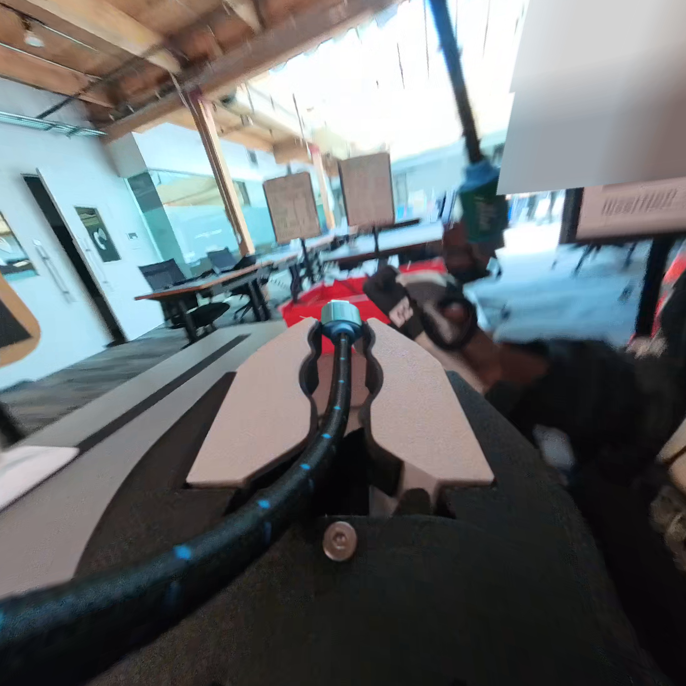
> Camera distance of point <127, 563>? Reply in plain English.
The estimated depth of point <127, 563> from the camera is 2.0 inches.
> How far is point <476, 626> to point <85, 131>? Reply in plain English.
In the real scene, point <476, 626> and point <85, 131> are separated by 248.5 inches, point to point.
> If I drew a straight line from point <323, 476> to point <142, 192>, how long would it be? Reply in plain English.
The 3D distance between point <323, 476> and point <142, 192> comes to 255.0 inches.
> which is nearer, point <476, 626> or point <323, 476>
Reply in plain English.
Of point <476, 626> and point <323, 476>, the shallower in depth is point <476, 626>.
